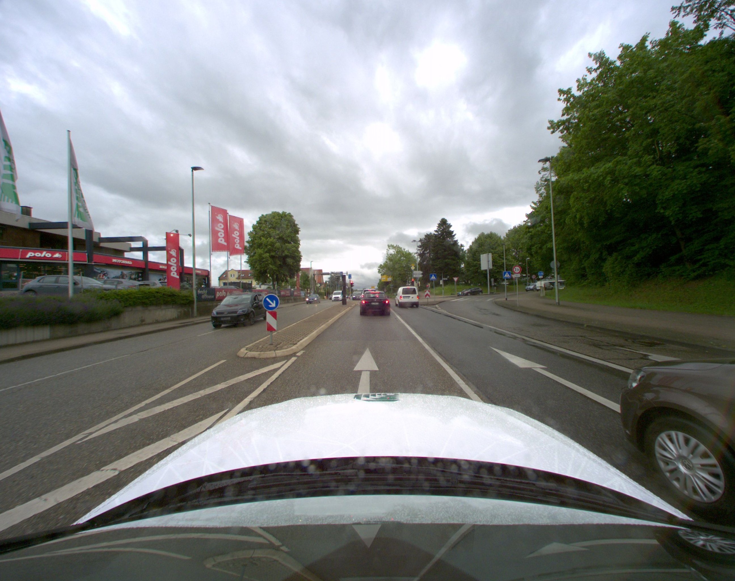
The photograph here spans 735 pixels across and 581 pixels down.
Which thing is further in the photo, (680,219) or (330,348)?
(680,219)

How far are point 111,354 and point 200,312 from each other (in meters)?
13.5

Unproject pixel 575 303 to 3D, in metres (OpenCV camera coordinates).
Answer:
(14.56, 1.01, 19.71)

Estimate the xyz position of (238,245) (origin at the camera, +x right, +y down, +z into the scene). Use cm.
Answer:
(-1292, -413, 2637)

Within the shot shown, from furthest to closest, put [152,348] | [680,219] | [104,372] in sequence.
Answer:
[680,219], [152,348], [104,372]

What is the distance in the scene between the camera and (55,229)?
2834 centimetres

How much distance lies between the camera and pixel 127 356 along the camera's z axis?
7209 millimetres

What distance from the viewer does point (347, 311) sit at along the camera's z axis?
786 inches

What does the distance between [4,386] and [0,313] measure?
6.63m

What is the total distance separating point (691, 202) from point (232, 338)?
2219cm

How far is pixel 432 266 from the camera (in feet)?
253

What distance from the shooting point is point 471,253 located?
6841cm

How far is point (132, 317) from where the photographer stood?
1411cm

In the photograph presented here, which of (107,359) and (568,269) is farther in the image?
(568,269)

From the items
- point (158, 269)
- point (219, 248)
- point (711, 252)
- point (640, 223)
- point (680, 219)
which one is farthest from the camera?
point (158, 269)

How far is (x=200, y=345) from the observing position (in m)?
8.26

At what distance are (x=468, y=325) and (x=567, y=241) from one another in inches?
876

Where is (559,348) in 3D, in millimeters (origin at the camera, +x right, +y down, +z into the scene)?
(4673, 1468, 6872)

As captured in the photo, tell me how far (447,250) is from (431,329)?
66960 mm

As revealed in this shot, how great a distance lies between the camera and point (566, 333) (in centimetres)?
913

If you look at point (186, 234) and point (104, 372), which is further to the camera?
point (186, 234)

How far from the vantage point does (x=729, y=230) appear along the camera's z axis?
13666 mm

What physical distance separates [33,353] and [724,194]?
28695mm
